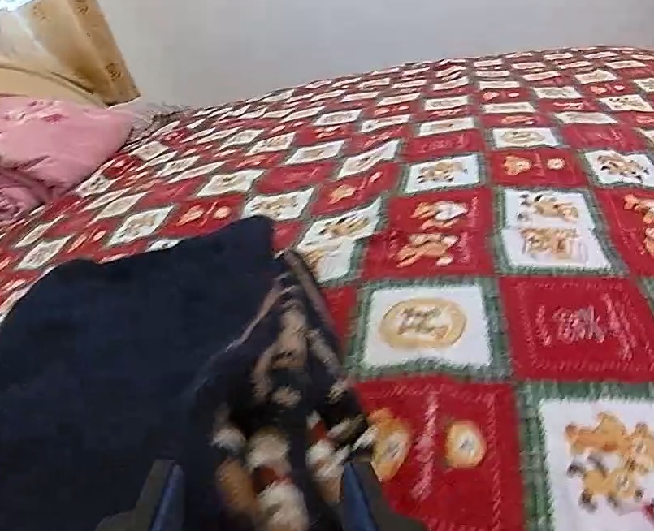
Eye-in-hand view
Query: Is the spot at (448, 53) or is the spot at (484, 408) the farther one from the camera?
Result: the spot at (448, 53)
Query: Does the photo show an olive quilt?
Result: nope
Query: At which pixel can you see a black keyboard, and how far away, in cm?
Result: not in frame
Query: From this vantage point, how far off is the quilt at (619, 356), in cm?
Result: ~23.6 centimetres
